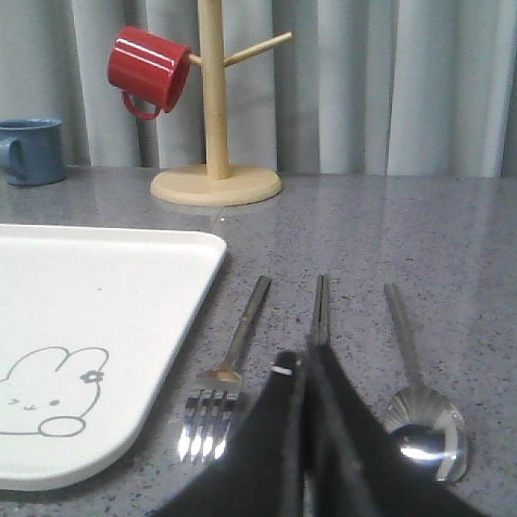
1. Check whether the slim metal utensil handle at pixel (255, 299) sits less than 0.15 m away from the jaw tips. Reply YES or NO.
NO
2. What's the along-axis gap between the gripper tips and the fork at pixel (210, 403)? Use m. Answer in a sentence.
Projected onto the approach axis, the distance from the fingertips to the fork at pixel (210, 403) comes to 0.119 m.
3. What's the hand-relative offset to the spoon? Use m. Answer in a sentence.
My fingers reach the spoon once I move 0.057 m right, 0.097 m down and 0.108 m forward.
4. what sideways move puts the gripper in line with the fork at pixel (210, 403)? Use m. Answer in a sentence.
To line the gripper up with the fork at pixel (210, 403), it needs to move 0.046 m left.
5. How far away from the fingertips is the tray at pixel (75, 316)? Use m. Answer in a sentence.
Right now, the tray is 0.264 m from the gripper tips.
6. Up-down offset from the TCP line to the fork at pixel (210, 403), per the wrist camera? Use m. Answer in a sentence.
To bring the jaws onto the fork at pixel (210, 403) vertically in the wrist view, the gripper should travel 0.094 m down.
